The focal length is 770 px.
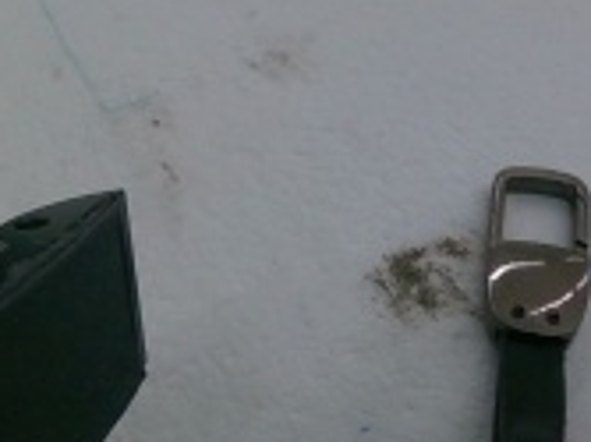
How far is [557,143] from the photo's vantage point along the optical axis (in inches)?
6.83

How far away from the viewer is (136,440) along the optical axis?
14.4cm

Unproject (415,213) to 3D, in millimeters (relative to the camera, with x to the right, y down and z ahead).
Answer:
(26, -2, 166)

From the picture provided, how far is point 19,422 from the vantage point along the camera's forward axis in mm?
75

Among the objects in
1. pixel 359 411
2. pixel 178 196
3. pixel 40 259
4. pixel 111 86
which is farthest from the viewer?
pixel 111 86

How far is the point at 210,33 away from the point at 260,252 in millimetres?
70

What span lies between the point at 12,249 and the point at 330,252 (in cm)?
8.6

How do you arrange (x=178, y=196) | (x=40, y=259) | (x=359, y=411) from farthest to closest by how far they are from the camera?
(x=178, y=196)
(x=359, y=411)
(x=40, y=259)

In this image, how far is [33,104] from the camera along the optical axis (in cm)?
19.4

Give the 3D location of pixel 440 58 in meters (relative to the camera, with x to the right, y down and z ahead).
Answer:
(0.037, -0.042, 0.193)

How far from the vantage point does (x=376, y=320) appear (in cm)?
15.3

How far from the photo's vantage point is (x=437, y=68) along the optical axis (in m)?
0.19

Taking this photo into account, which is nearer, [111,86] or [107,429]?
[107,429]

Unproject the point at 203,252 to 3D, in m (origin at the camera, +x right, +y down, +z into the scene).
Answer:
(-0.018, 0.006, 0.166)

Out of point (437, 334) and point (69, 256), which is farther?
point (437, 334)

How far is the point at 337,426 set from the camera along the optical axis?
141mm

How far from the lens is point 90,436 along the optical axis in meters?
0.09

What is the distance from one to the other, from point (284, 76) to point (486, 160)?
55 mm

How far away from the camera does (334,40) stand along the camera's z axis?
199 millimetres

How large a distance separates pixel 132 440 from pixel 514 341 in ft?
0.23

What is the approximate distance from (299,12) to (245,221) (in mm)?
68

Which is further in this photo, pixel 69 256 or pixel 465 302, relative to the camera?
pixel 465 302
